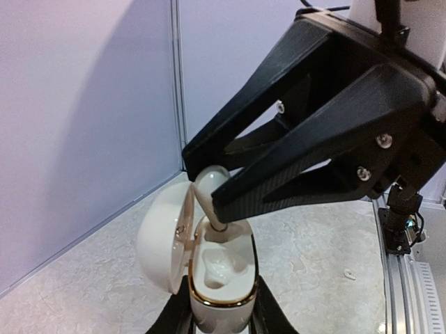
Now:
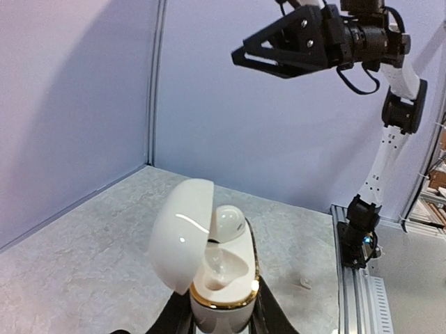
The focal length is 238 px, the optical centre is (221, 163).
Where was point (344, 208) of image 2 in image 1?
[384, 194]
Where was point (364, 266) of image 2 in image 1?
[408, 252]
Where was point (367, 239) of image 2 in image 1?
[410, 223]
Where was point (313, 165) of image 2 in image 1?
hidden
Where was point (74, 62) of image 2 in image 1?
[96, 80]
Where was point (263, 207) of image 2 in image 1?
hidden
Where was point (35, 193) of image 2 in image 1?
[72, 208]
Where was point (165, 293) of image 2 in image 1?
hidden
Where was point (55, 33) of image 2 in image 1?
[73, 53]
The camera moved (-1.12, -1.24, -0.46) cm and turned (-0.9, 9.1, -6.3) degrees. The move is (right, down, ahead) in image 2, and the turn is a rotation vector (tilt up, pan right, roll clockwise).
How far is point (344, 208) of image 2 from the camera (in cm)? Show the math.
Same point in image 1: (384, 194)
Lens distortion: too large to triangulate
Depth by eye ≈ 76.5 cm
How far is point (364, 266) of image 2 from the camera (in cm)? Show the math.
Same point in image 1: (408, 252)
Lens distortion: too large to triangulate
Depth by eye ≈ 48.0 cm
